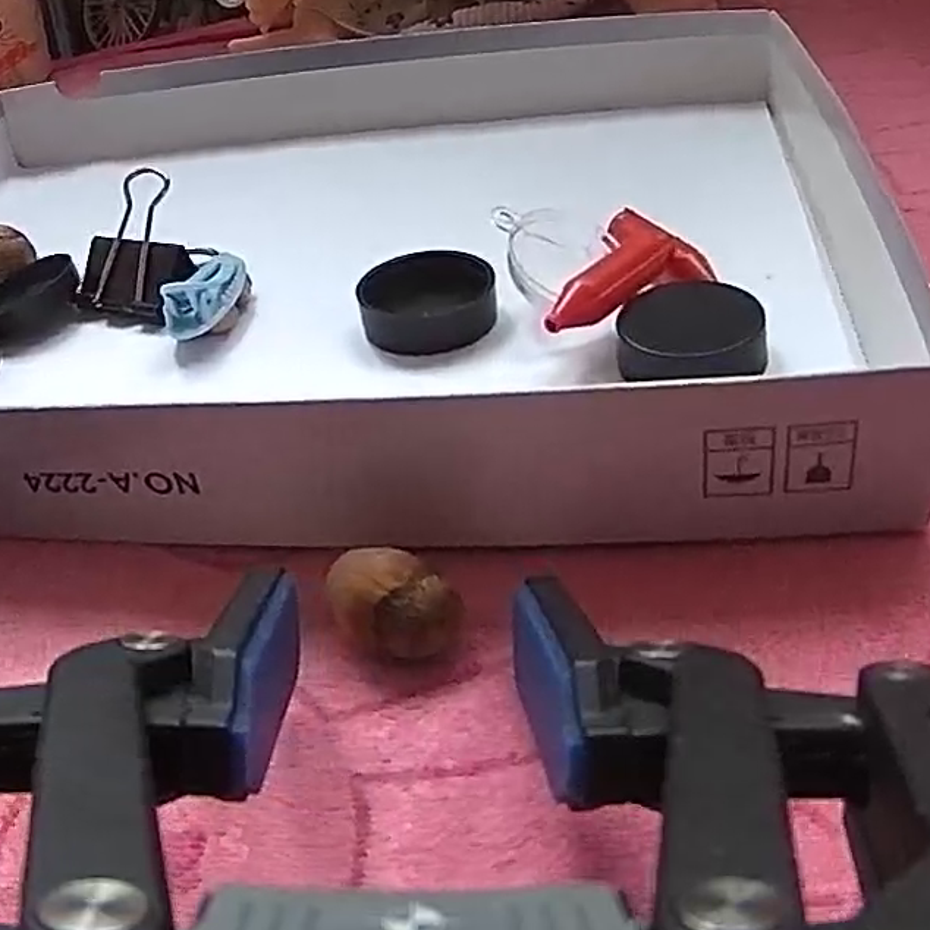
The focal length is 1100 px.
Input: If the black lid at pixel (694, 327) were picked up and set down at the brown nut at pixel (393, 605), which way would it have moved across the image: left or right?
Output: left
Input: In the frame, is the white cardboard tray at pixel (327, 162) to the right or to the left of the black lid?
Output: left
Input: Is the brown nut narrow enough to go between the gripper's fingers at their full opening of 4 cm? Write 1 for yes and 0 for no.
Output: 1
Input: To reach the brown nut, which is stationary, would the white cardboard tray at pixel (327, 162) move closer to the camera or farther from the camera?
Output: closer
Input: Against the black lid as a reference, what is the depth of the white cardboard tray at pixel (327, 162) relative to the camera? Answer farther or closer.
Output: farther
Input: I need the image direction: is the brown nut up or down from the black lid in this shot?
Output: down
